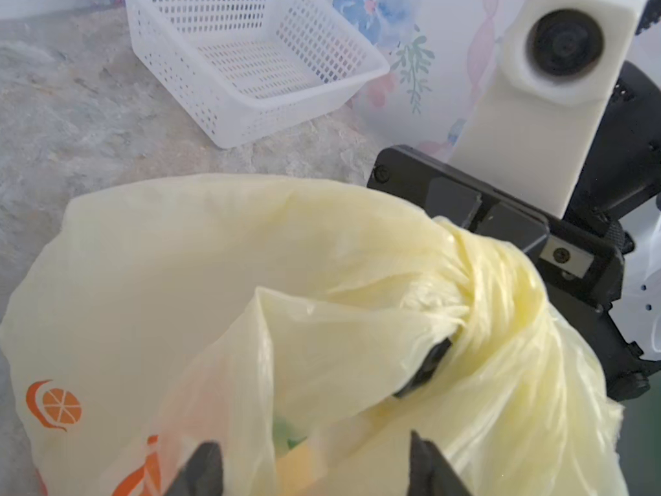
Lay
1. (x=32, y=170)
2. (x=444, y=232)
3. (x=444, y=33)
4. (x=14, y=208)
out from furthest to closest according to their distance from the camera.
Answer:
1. (x=444, y=33)
2. (x=32, y=170)
3. (x=14, y=208)
4. (x=444, y=232)

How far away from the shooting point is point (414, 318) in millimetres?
110

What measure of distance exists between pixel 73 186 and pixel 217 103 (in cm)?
16.7

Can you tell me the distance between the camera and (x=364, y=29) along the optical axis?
73.6 cm

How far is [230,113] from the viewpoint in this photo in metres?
0.47

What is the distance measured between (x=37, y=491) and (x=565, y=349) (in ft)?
1.04

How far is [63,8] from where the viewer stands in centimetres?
56.1

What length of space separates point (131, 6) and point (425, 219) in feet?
1.72

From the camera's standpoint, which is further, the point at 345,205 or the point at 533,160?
the point at 533,160

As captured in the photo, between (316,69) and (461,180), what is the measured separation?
2.055 feet

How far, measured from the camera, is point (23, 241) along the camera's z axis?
35.9 centimetres

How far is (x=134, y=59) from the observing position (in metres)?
0.55

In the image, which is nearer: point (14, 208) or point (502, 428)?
point (502, 428)

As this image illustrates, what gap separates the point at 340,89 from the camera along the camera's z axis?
581mm

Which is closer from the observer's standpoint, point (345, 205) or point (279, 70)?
point (345, 205)

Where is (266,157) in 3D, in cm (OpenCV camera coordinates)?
(-8.6, -11.4, 56.7)

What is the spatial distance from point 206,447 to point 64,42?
1.916 feet

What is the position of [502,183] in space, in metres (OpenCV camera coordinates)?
(0.071, -0.025, 0.180)

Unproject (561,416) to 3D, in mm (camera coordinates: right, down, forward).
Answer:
(59, 40, 117)

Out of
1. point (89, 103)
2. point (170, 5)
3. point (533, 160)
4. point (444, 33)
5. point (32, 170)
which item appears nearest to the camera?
point (533, 160)

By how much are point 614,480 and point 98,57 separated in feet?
2.01

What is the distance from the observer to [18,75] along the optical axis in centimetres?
45.0

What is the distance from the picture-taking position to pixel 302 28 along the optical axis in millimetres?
724
